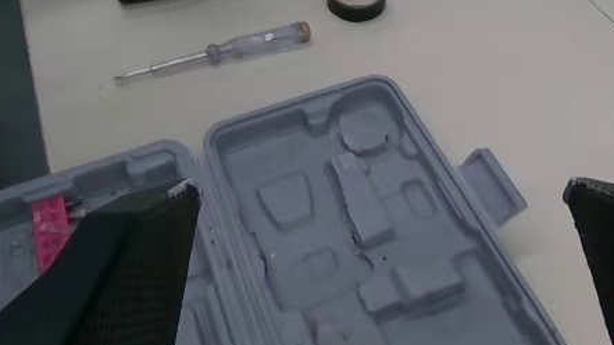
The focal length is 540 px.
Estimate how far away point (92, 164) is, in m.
0.289
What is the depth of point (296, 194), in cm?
29.7
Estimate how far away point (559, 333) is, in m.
0.240
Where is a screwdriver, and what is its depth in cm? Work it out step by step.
Position in the image: (292, 35)
Edges: (116, 80), (309, 30)
Apparent size = √((309 − 116)² + (80 − 30)²) = 199 px
Actual size ≈ 13.3 cm
Distance = focal length × actual size ÷ apparent size = 540 × 13.3 ÷ 199 = 36.1 cm
